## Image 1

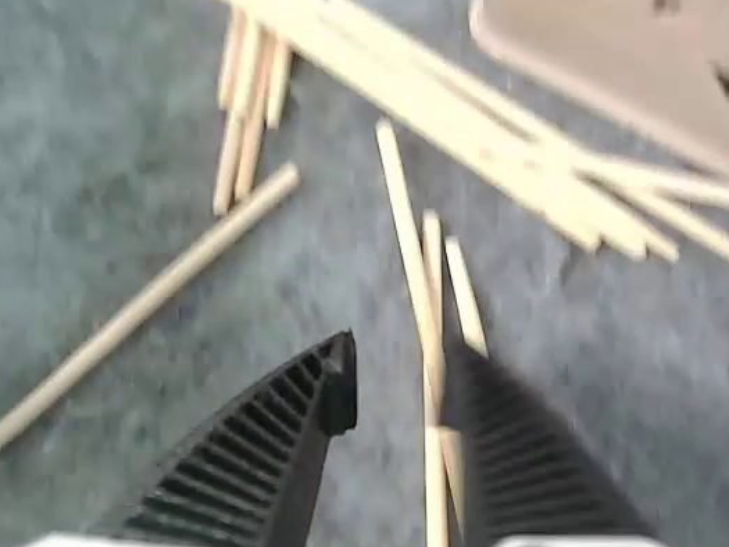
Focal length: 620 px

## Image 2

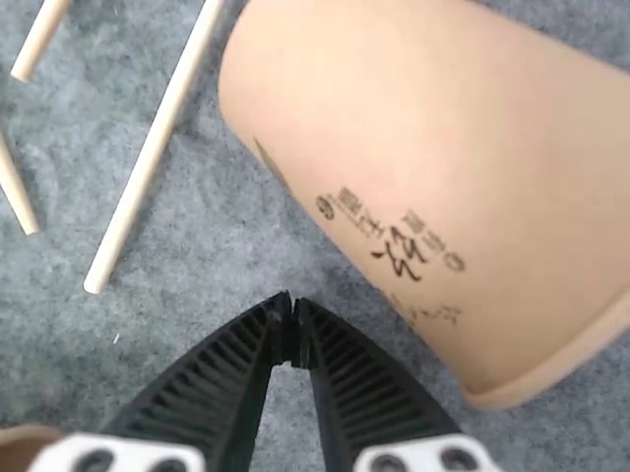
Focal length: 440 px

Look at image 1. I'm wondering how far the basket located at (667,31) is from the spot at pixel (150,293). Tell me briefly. Somewhere around 0.167 m.
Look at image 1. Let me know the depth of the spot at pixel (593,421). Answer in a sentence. It's about 0.175 m away.
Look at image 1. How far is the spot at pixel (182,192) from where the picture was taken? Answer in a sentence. The depth is 0.210 m.
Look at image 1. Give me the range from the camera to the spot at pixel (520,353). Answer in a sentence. Its depth is about 0.183 m.
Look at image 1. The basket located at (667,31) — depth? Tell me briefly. Somewhere near 0.161 m.
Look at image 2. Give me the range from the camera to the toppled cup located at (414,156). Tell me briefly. 0.077 m, roughly.
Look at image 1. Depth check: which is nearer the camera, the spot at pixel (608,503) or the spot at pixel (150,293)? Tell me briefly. the spot at pixel (608,503)
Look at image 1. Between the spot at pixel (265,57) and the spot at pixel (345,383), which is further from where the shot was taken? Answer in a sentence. The spot at pixel (265,57), it's more distant.
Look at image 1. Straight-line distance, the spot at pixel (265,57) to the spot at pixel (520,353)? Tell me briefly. approx 0.130 m
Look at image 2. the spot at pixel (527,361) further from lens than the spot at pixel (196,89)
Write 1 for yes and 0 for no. 0
